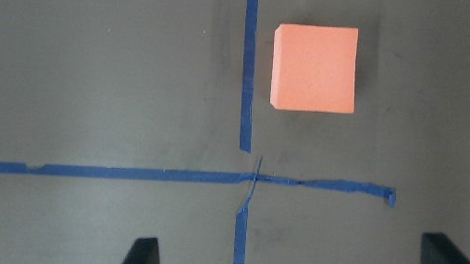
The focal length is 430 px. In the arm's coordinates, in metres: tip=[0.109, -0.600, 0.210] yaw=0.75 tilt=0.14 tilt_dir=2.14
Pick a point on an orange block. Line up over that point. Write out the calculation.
Orange block: pixel (314, 66)
Going straight down, the gripper lands at: (264, 160)
Gap right in the picture ≈ 0.036 m
Gap up in the picture ≈ 0.077 m
Picture right, in the arm's axes = (cos(yaw), sin(yaw)) = (cos(0.75), sin(0.75)) = (0.732, 0.682)
Picture up, in the arm's axes = (-sin(yaw), cos(yaw)) = (-0.682, 0.732)
Move = gap right · picture right + gap up · picture up = 0.036 · (0.732, 0.682) + 0.077 · (-0.682, 0.732) = (-0.026, 0.081) m
Goal = tip + move = (0.109, -0.600) + (-0.026, 0.081) = (0.083, -0.519) m
Distance to move = √((-0.026)² + 0.081²) = 0.085 m
Already lined up (within 0.02 m)? 0.085 ≥ 0.02, so no
